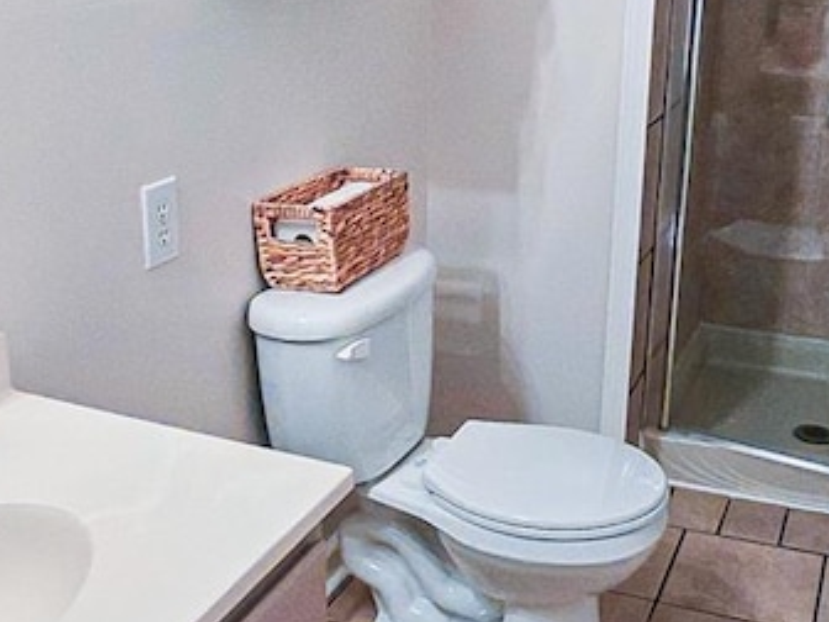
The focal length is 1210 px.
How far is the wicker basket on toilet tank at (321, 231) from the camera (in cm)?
196.5
